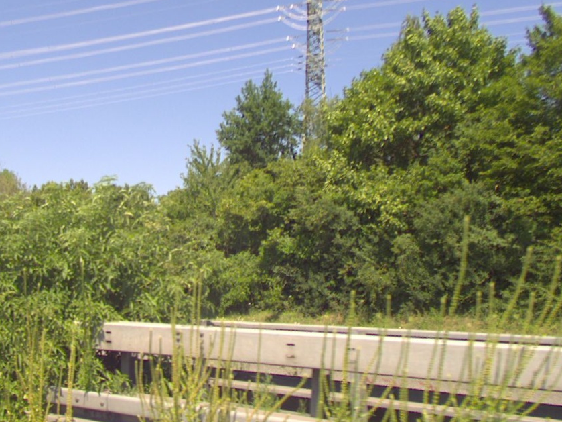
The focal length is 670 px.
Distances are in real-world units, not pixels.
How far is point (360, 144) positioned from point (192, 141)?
38.3 ft

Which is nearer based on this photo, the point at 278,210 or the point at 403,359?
the point at 403,359

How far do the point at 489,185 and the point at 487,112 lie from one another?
2617 millimetres

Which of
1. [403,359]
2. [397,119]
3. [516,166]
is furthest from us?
[397,119]

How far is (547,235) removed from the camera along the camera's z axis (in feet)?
83.8

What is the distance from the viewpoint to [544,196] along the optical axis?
24749 mm

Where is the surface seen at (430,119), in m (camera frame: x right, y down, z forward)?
(5.81, -3.55, 29.50)

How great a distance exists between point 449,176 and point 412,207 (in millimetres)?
2006

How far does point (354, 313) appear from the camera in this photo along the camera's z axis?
9.10ft

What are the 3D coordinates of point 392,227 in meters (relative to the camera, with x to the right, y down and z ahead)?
(4.07, 0.68, 27.04)

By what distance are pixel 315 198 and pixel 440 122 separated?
5586 mm

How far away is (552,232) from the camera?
25.4 meters

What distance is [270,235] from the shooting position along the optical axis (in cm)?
2993

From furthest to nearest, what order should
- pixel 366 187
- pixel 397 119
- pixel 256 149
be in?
pixel 256 149 > pixel 397 119 > pixel 366 187

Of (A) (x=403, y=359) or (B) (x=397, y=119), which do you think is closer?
(A) (x=403, y=359)

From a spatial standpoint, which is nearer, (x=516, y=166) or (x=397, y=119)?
(x=516, y=166)

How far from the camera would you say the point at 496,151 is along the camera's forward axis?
85.6 feet

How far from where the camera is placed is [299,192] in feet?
97.5

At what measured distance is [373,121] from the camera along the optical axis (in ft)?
98.3

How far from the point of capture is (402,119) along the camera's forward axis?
30.4m

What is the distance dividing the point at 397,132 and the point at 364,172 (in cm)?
218

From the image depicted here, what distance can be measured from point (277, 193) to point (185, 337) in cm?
2866

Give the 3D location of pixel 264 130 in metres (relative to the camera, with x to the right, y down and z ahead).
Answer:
(-1.48, -5.98, 53.08)
